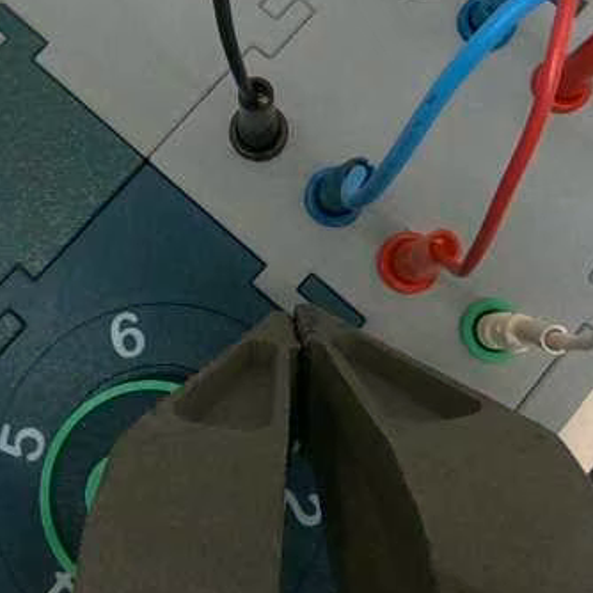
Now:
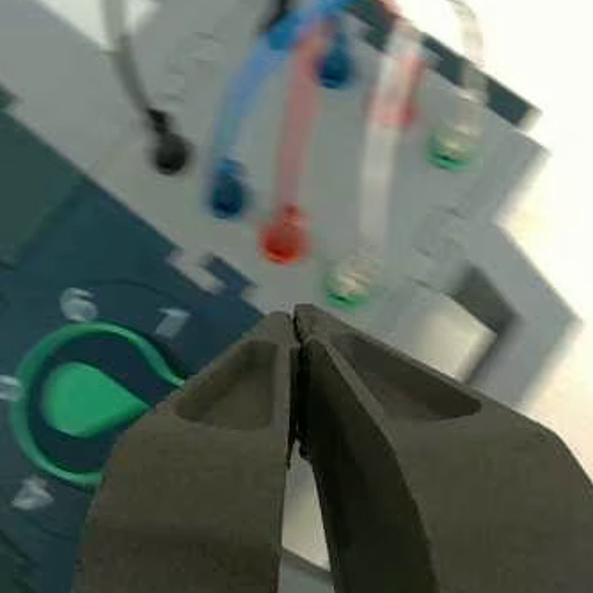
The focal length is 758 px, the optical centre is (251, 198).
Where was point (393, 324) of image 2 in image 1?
[542, 381]
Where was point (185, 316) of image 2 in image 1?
hidden
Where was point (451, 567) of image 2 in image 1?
on the gripper
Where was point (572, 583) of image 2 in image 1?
on the gripper
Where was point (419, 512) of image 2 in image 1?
on the gripper
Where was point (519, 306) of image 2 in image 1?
out of view
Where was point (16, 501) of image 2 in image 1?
out of view
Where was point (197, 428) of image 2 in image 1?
on the gripper
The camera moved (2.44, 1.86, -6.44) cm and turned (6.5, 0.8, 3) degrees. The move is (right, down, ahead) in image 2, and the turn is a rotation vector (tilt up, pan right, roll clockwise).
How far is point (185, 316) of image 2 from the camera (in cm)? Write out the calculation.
Same point in image 1: hidden, so can't triangulate
Depth by eye ≈ 22.6 cm
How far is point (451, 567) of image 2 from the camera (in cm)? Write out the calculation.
Same point in image 1: it moves with the camera, so can't triangulate
Depth by eye ≈ 7.0 cm
